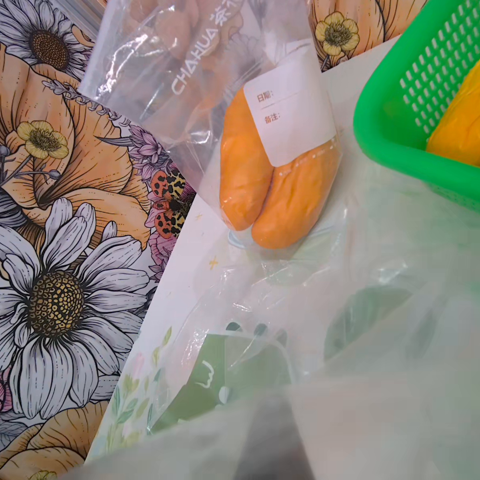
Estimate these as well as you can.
[request] How far would the fingers have to move in a straight line to touch the zip-top bag at (477, 353), in centimeters? Roughly is fine. Leave out the unit.
[reply] 17
